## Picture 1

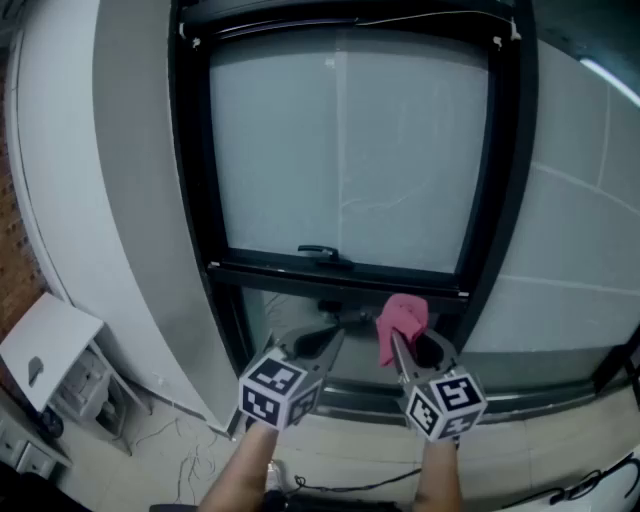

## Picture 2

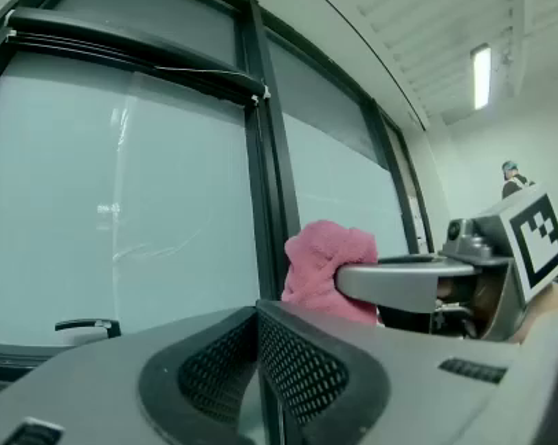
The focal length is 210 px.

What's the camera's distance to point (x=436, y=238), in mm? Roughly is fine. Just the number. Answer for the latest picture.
2397
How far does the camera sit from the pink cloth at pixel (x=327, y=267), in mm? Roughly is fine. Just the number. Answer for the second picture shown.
169
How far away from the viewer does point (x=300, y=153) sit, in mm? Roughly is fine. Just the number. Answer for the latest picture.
902
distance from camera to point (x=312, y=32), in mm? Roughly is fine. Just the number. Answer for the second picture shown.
1171
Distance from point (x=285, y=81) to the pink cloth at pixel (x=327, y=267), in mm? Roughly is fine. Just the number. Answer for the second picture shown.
1181
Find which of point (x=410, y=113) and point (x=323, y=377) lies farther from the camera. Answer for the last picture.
point (x=410, y=113)
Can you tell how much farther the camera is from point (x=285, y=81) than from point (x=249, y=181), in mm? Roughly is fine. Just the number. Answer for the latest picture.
353
